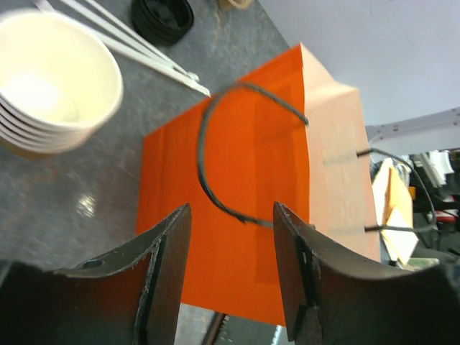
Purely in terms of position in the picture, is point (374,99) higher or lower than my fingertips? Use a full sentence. Point (374,99) is higher in the picture.
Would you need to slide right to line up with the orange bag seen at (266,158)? yes
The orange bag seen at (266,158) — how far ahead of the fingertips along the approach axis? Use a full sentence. The forward offset of the orange bag seen at (266,158) from the gripper's fingertips along the approach axis is 0.073 meters.
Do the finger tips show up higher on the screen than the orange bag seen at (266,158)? No.
